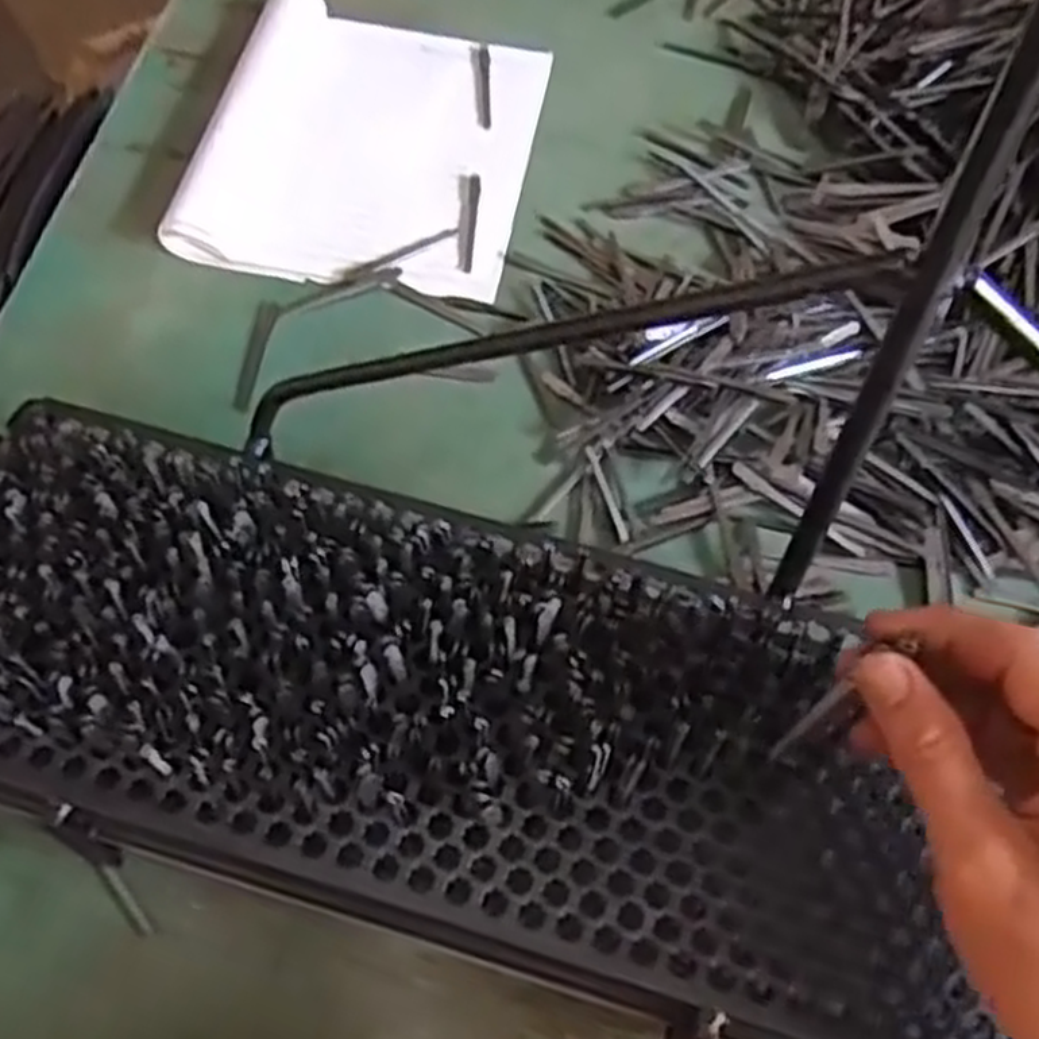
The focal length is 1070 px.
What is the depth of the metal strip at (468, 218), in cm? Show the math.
Edges: (470, 175), (466, 273)
Actual size: about 5.2 cm
Size in pixels = sqrt((470 - 466)^2 + (273 - 175)^2) = 98 px
Depth = focal length * actual size / size in pixels = 1070 * 5.2 / 98 = 56.8 cm
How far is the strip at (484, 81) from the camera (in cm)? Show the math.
Edges: (482, 44), (486, 129)
Actual size: about 4.9 cm
Size in pixels = sqrt((486 - 482)^2 + (129 - 44)^2) = 85 px
Depth = focal length * actual size / size in pixels = 1070 * 4.9 / 85 = 61.7 cm
